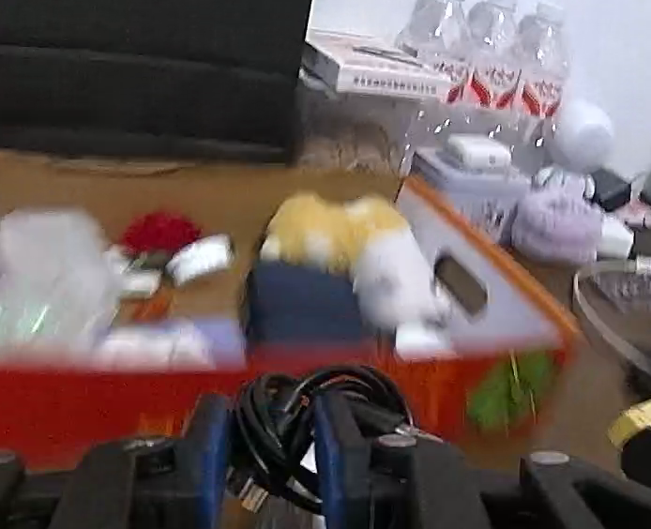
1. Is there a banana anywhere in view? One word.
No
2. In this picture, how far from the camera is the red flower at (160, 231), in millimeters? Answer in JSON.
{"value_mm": 449}
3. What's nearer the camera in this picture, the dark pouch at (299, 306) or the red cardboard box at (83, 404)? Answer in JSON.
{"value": "red cardboard box"}
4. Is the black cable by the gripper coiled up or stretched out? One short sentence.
It's coiled up in a bundle.
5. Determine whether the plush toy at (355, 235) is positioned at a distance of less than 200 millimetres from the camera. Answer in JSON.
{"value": false}
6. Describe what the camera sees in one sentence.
A gripper near a coiled black cable, in front of an open red and orange box of assorted items, with plastic bottles and other clutter behind it.
